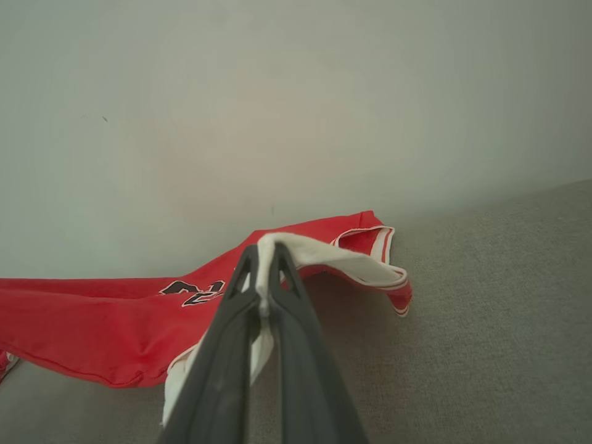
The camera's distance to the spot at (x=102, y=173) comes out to 49.1 centimetres.
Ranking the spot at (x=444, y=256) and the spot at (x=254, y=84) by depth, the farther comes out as the spot at (x=254, y=84).
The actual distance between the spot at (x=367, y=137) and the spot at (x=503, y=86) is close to 17.0 centimetres.
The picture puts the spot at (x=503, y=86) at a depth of 37.3 centimetres.
